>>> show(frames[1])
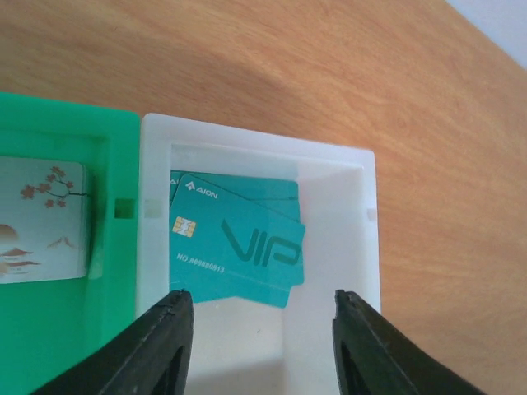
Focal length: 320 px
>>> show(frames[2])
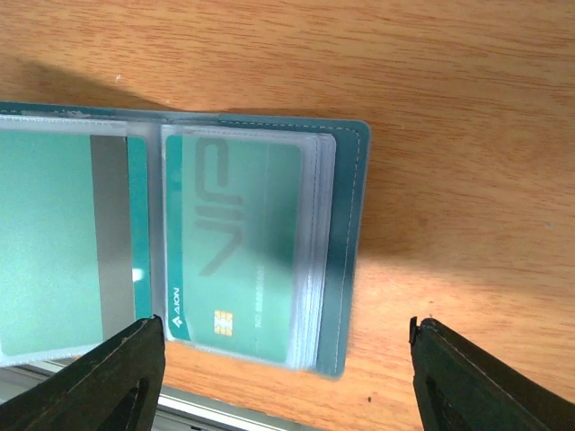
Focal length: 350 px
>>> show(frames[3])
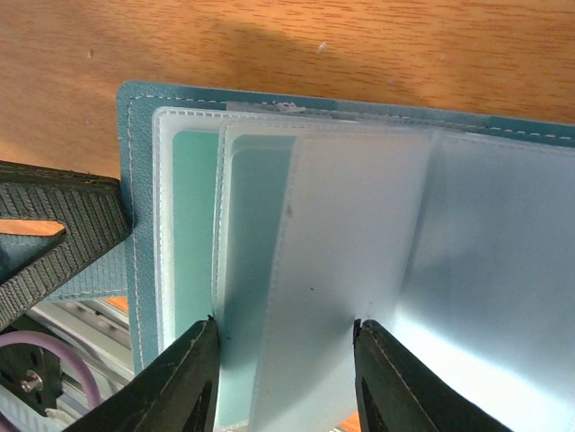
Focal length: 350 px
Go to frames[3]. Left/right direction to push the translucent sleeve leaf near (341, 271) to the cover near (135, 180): left.
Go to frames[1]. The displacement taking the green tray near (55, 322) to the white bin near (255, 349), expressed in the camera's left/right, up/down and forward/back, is 9.9 centimetres to the right, 3.8 centimetres down and 5.3 centimetres forward.
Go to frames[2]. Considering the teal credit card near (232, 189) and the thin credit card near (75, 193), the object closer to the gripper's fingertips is the teal credit card.
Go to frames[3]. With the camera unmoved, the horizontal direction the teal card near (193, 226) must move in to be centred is right.
